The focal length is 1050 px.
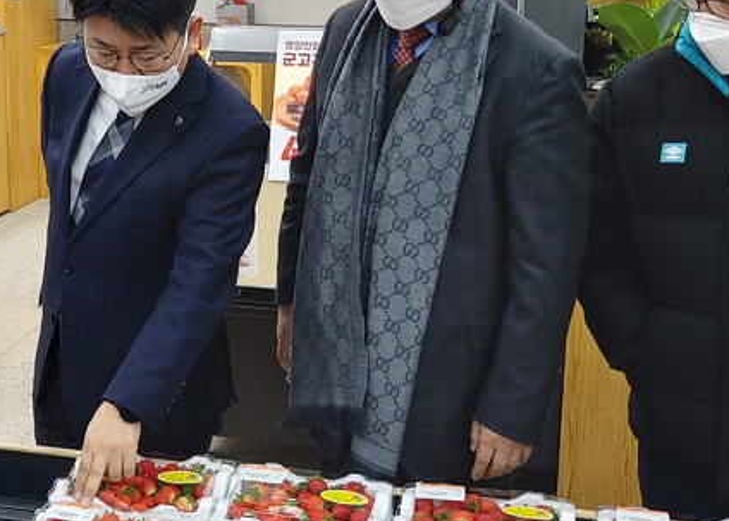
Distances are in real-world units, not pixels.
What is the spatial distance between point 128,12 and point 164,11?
5cm

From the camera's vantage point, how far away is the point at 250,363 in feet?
10.3

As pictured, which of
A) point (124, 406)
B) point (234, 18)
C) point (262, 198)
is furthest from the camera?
point (234, 18)

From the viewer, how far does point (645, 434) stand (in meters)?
1.69

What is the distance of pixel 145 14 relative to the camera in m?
1.42

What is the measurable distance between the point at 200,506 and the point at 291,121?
1.55 meters

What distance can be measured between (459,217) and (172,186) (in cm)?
43

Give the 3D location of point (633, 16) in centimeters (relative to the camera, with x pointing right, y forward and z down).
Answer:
(66, 254, -60)

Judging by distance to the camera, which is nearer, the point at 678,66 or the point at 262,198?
the point at 678,66

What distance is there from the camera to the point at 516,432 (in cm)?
156

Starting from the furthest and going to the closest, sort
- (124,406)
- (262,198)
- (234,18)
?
(234,18) > (262,198) > (124,406)

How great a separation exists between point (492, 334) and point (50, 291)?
2.26 feet

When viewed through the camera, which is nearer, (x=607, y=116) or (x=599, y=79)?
(x=607, y=116)

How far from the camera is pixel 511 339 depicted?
1.54 metres

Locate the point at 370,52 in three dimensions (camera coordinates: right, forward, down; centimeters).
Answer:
(1, 164, -33)

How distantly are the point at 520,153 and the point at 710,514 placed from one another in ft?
2.15

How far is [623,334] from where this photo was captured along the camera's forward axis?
1634 mm

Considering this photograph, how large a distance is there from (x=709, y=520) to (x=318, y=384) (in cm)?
61

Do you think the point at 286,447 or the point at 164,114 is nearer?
the point at 164,114

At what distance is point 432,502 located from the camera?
4.64 feet

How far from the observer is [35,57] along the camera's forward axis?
6284 mm

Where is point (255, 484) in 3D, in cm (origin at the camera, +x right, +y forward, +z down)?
(-15, 146, 30)

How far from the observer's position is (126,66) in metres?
1.50
